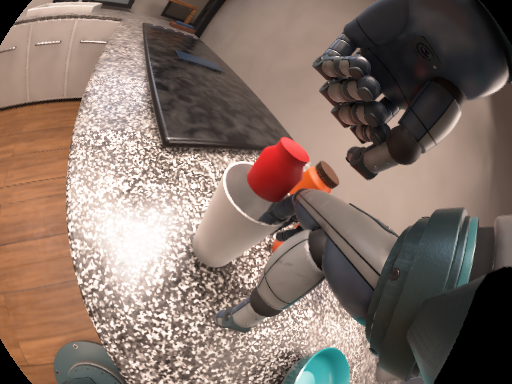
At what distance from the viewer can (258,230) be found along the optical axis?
0.487 ft

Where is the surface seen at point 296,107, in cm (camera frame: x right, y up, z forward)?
(26.6, 55.6, 106.0)

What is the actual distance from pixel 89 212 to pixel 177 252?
138mm

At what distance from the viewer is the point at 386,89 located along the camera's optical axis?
88 mm

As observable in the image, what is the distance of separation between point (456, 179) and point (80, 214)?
1.292 metres

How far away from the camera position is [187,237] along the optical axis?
24.1cm

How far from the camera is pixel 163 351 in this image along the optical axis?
0.415 feet

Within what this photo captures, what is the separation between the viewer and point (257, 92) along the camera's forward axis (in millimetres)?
1247

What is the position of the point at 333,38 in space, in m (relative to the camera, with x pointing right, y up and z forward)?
(0.507, 1.003, 0.776)

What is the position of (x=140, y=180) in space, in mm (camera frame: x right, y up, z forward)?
(-181, 18, 239)

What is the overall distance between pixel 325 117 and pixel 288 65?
1.642ft

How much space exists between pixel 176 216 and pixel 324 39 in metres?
1.331

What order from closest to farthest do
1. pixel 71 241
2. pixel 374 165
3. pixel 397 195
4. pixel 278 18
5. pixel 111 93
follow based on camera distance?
pixel 374 165 < pixel 71 241 < pixel 111 93 < pixel 397 195 < pixel 278 18

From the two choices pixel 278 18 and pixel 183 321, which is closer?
pixel 183 321

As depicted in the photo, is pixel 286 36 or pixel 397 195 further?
pixel 286 36

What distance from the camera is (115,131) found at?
0.807 feet

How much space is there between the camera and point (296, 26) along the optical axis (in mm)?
910

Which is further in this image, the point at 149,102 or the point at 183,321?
the point at 149,102

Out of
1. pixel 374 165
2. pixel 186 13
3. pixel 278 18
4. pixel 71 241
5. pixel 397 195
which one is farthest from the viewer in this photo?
pixel 186 13

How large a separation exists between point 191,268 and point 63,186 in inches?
50.76

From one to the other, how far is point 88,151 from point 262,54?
4.816 ft

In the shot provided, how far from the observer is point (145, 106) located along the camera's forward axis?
32.8 cm

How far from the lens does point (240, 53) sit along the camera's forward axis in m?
1.301
